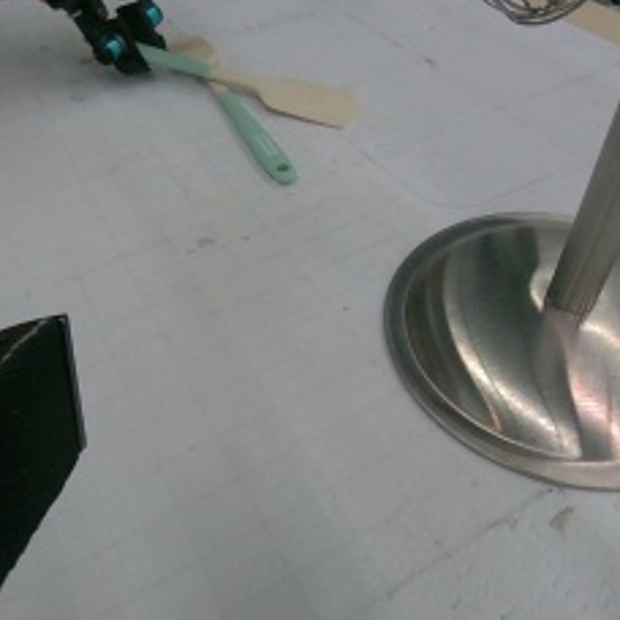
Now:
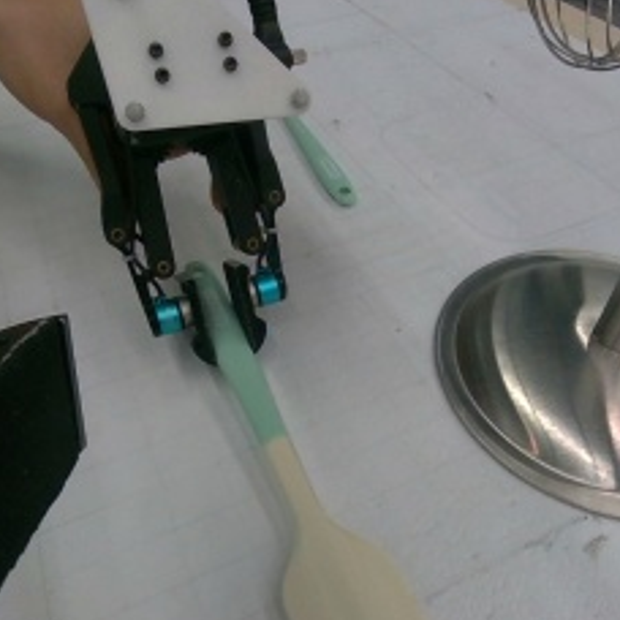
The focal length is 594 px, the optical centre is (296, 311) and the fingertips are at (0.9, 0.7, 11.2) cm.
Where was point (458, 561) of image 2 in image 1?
[419, 549]
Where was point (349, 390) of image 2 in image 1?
[297, 376]
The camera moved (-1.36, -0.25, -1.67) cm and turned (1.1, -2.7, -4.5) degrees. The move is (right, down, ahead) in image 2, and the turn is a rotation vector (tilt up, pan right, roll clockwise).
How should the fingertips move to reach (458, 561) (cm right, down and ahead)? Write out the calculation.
In image 1: (419, 549)
Lens distortion: small
With the camera's turn undone = (419, 549) rotated by (-1.1, 2.7, 4.5) degrees = (430, 575)
Disparity in x = 430 - 458 = -28 px
Pixels from centre = 430 - 296 = 134 px
Depth = (focal length × move right - pixels from centre × move ahead) / disparity = (594 × (-1.36) - 134 × (-1.67)) / (-28) = (-807.84 - (-223.78)) / (-28) = -584.06 / (-28) = 20.9 cm
Right of the camera = (x - centre x) × depth / focal length = (458 - 296) × 20.9 / 594 = 5.7 cm
Down from the camera = (y - centre y) × depth / focal length = (561 - 311) × 20.9 / 594 = 8.8 cm
From the fingertips = (right, down, depth) - fingertips = (5.7, 8.8, 20.9) - (0.9, 0.7, 11.2) = (4.8, 8.1, 9.7) cm
Is that point where the fingertips would close? no
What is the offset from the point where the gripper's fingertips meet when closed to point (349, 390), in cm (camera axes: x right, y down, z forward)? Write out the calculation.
In image 1: (297, 376)
Lens distortion: small
With the camera's turn undone = (297, 376) rotated by (-1.1, 2.7, 4.5) degrees = (319, 389)
Disparity in x = 319 - 349 = -30 px
Pixels from centre = 319 - 296 = 23 px
Depth = (focal length × move right - pixels from centre × move ahead) / disparity = (594 × (-1.36) - 23 × (-1.67)) / (-30) = (-807.84 - (-38.41)) / (-30) = -769.43 / (-30) = 25.6 cm
Right of the camera = (x - centre x) × depth / focal length = (349 - 296) × 25.6 / 594 = 2.3 cm
Down from the camera = (y - centre y) × depth / focal length = (390 - 311) × 25.6 / 594 = 3.4 cm
From the fingertips = (right, down, depth) - fingertips = (2.3, 3.4, 25.6) - (0.9, 0.7, 11.2) = (1.4, 2.7, 14.4) cm
Is that point where the fingertips would close? no
